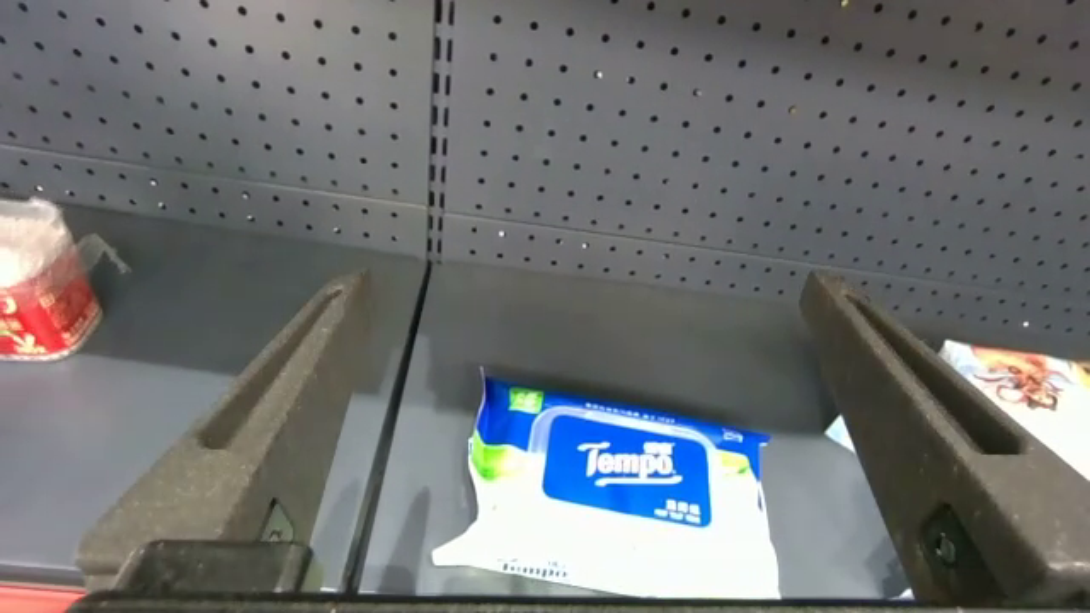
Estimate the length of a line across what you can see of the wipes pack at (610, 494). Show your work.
Actual size ≈ 17.6 cm
Edges: (470, 472), (764, 519)
Size in the image = √((764 - 470)² + (519 - 472)²) = 298 px
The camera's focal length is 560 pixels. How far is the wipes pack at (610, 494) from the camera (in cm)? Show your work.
Depth = focal length × actual size / size in the image = 560 × 17.6 / 298 = 33.1 cm
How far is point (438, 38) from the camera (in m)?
0.387
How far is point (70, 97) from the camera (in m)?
0.417
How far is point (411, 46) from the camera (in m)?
0.387
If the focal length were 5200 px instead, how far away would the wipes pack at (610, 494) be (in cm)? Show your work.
Depth = focal length × actual size / size in the image = 5200 × 17.6 / 298 = 307.1 cm
